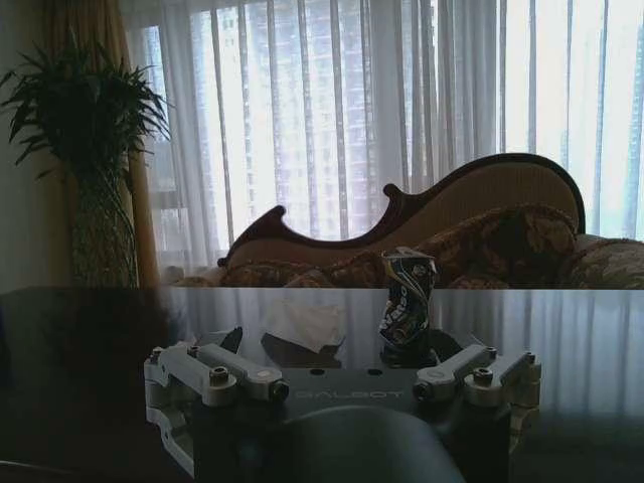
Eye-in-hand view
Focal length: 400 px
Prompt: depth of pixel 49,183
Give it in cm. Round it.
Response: 257 cm

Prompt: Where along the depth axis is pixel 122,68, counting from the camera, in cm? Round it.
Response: 248 cm

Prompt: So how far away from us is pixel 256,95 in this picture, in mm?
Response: 2454 mm

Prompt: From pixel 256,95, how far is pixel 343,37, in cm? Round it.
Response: 62 cm

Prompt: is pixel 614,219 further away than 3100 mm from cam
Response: no

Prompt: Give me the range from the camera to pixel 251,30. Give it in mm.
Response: 2406 mm

